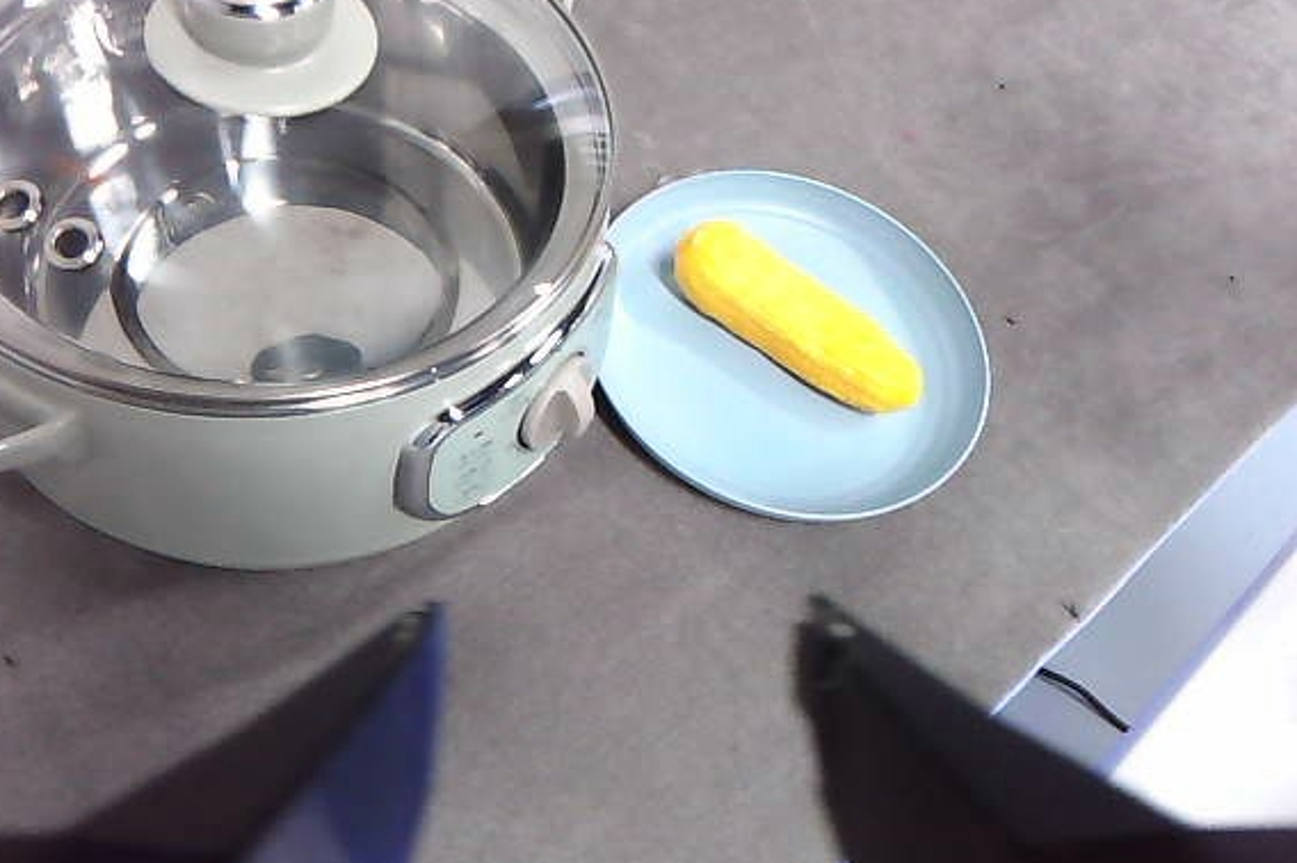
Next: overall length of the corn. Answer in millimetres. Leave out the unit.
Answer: 136
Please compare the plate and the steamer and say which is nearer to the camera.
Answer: steamer
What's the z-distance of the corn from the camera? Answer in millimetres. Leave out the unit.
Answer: 489
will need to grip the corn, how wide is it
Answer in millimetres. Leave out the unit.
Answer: 46
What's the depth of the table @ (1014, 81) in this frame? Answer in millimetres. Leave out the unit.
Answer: 648
